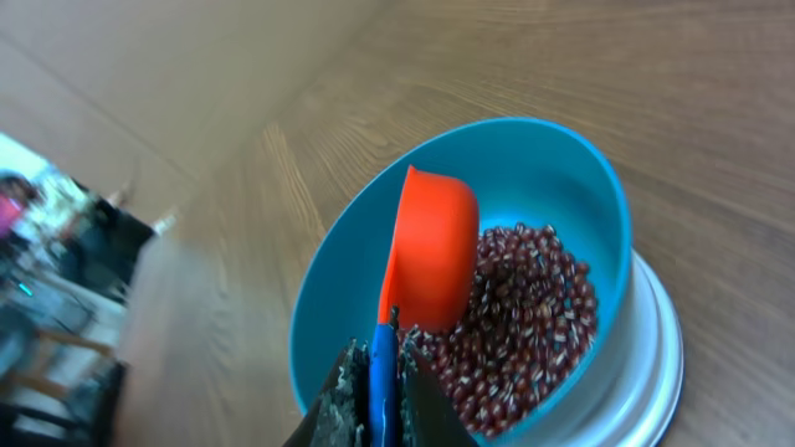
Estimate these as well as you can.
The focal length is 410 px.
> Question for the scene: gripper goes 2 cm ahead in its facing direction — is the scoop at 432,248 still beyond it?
Yes
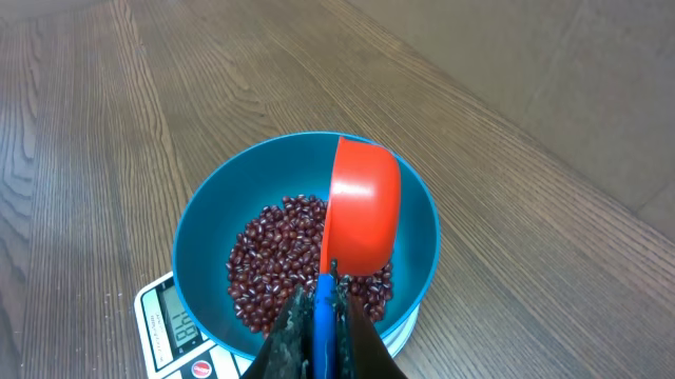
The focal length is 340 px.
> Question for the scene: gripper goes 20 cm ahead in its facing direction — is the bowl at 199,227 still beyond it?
No
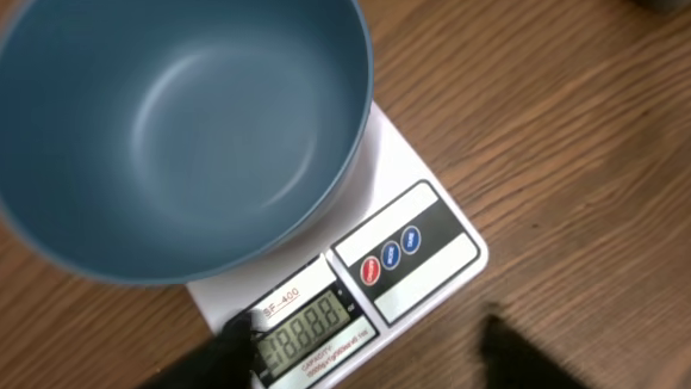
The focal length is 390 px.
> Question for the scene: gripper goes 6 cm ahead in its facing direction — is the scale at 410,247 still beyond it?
Yes
